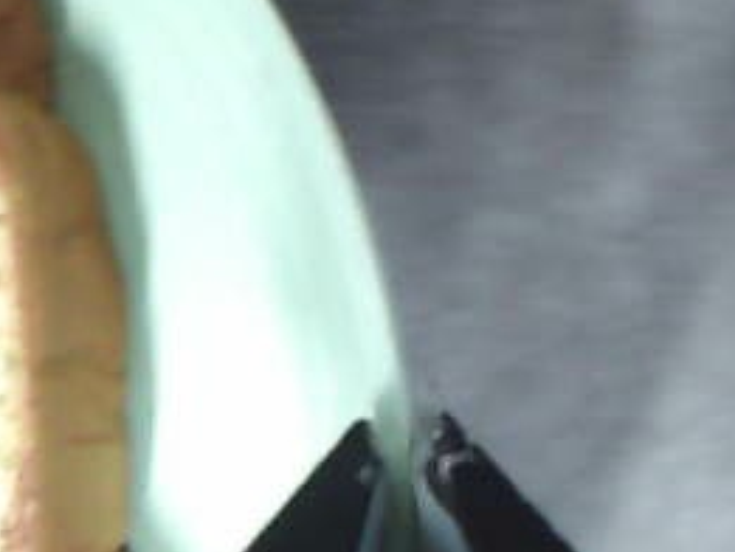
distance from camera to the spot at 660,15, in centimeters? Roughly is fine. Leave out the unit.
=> 17
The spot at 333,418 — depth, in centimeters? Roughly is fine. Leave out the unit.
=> 15
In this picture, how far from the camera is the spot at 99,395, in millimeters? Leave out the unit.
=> 162
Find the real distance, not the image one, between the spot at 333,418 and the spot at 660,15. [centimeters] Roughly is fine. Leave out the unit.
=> 7
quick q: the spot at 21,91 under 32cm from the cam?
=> yes
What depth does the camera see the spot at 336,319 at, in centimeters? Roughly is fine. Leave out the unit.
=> 15
